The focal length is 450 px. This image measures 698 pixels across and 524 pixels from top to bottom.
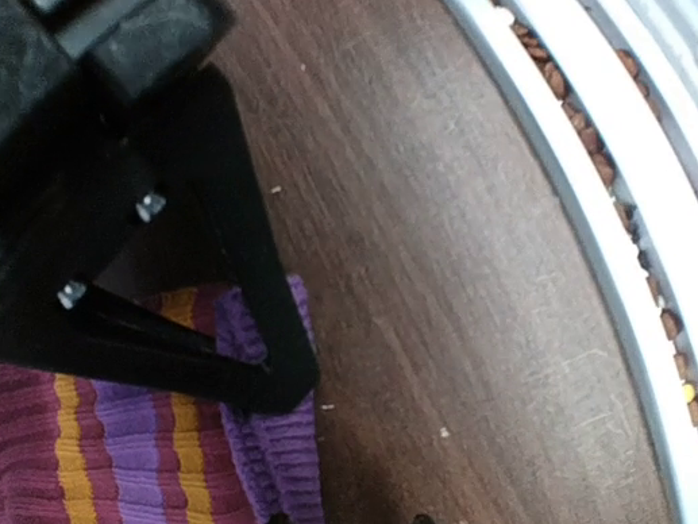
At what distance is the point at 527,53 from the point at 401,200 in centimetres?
6.5

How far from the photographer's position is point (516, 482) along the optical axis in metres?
0.112

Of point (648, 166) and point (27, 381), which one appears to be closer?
point (648, 166)

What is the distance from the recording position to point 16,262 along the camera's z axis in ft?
0.194

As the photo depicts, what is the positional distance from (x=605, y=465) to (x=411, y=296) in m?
0.076

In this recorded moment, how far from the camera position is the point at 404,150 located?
0.130 m

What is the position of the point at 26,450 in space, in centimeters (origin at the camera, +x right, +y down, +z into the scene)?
(-12.5, 7.0, 13.4)

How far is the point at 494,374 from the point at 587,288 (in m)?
0.036

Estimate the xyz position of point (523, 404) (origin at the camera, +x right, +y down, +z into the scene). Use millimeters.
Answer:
(48, 39, 115)

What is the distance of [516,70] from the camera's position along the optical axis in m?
0.128

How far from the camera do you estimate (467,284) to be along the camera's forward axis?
122mm

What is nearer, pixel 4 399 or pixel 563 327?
pixel 563 327

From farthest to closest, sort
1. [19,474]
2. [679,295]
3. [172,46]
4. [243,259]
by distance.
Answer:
[19,474] → [679,295] → [243,259] → [172,46]

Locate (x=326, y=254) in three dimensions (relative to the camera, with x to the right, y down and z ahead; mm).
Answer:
(-7, -2, 129)

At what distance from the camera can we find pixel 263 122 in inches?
5.46

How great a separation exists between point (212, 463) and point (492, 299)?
0.305 ft

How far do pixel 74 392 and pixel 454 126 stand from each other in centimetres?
15.1

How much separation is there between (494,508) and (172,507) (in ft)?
0.321

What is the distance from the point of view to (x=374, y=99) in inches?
5.27

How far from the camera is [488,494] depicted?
112 millimetres

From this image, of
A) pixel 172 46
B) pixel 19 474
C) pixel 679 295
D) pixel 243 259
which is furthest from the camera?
pixel 19 474

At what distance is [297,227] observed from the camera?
5.19 inches

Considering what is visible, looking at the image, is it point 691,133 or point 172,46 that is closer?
point 172,46
